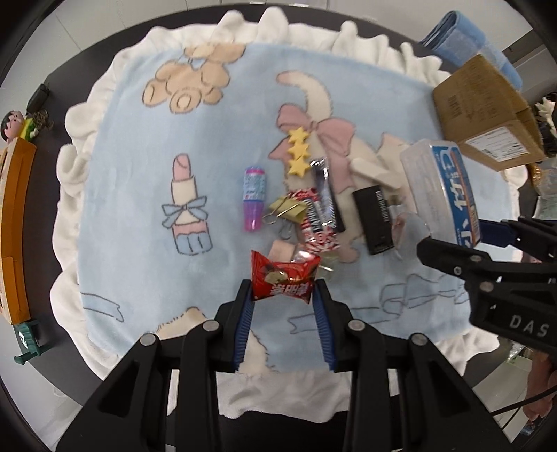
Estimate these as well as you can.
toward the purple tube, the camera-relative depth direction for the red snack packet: farther
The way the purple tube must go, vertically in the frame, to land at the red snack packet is down.
